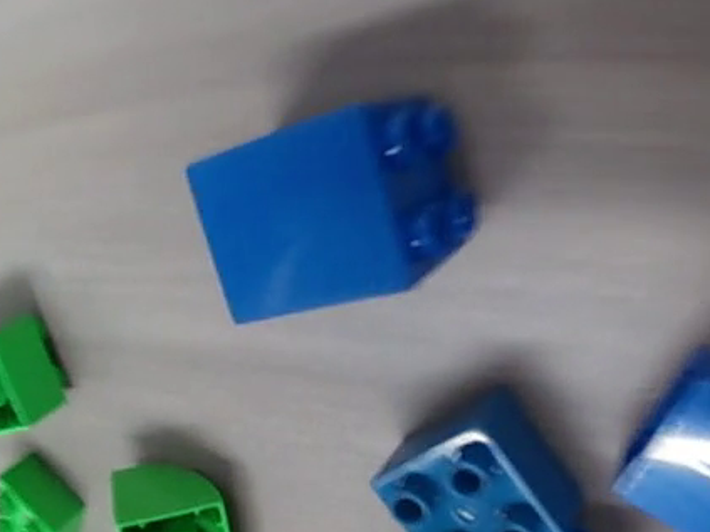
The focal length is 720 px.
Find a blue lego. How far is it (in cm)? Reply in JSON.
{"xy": [343, 207], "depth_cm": 11.2}
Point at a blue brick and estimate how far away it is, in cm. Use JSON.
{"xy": [479, 490], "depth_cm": 13.8}
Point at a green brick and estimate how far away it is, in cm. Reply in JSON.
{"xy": [172, 514], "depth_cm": 17.5}
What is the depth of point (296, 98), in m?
0.14
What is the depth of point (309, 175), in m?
0.11
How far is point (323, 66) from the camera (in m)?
0.14
